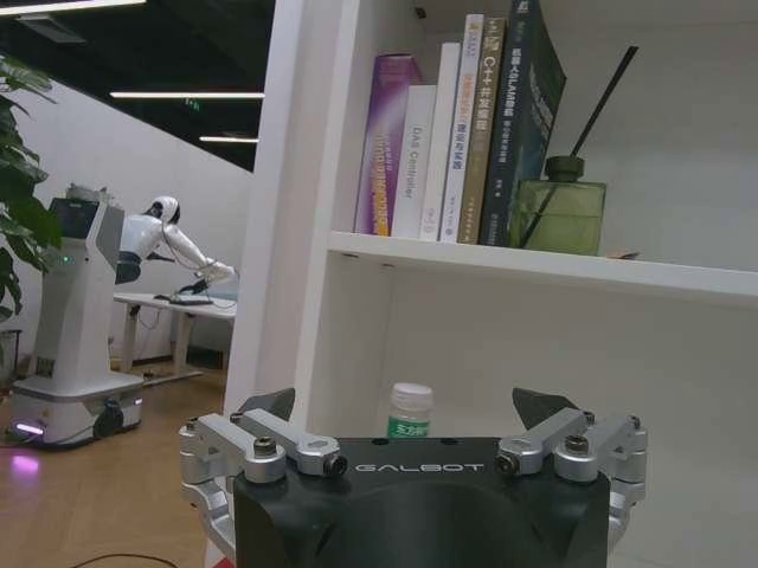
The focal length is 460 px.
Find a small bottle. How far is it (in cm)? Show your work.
Pixel: (411, 399)
Opposite edges: (390, 409), (431, 413)
Size in pixels = √((431 − 390)² + (413 − 409)²) = 41 px
Real size ≈ 3.9 cm
Distance = focal length × real size / size in pixels = 460 × 3.9 / 41 = 43.8 cm
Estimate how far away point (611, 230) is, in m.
0.59
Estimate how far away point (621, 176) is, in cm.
58.3
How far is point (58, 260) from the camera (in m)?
2.29
